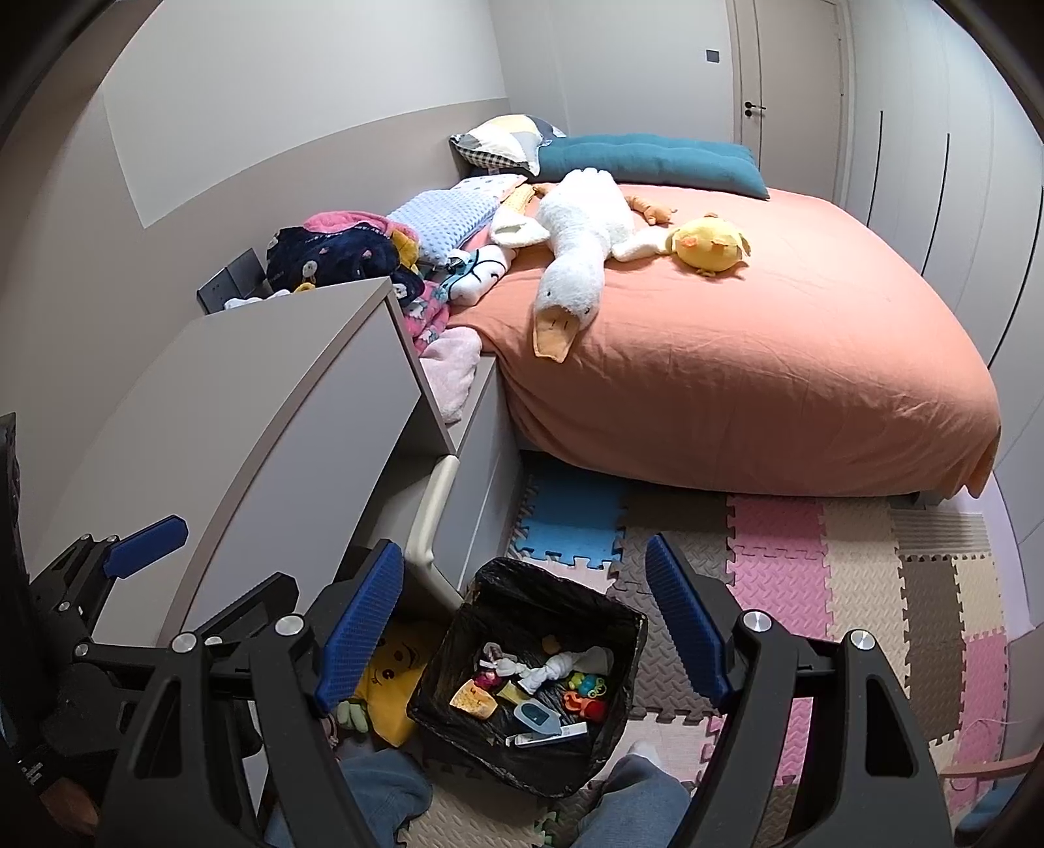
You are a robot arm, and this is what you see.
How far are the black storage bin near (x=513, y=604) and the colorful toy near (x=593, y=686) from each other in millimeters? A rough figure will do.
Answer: 250 millimetres
